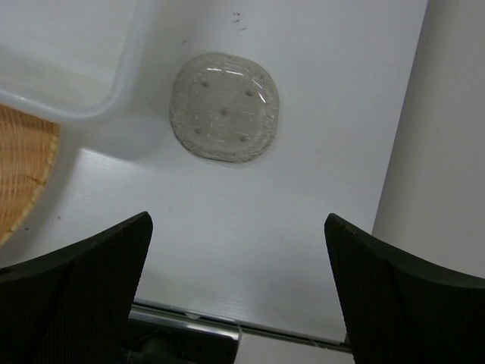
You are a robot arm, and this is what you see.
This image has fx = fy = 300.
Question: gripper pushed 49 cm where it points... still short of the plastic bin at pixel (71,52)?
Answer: Nope.

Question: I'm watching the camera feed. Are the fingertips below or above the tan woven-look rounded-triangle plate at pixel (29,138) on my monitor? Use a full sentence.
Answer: The fingertips appear below the tan woven-look rounded-triangle plate at pixel (29,138) in the picture.

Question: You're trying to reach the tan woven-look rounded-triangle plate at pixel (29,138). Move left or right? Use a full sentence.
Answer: The tan woven-look rounded-triangle plate is positioned to the gripper's left.

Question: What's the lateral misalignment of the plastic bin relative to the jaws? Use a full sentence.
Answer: I need to move sideways to line up with the plastic bin, and the move is 21.3 cm left.

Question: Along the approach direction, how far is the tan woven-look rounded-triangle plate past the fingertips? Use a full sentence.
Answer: In the gripper's forward direction, the gap from the tips to the tan woven-look rounded-triangle plate measures 16.7 cm.

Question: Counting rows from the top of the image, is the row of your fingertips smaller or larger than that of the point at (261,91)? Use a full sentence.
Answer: The row number is larger for the fingertips.

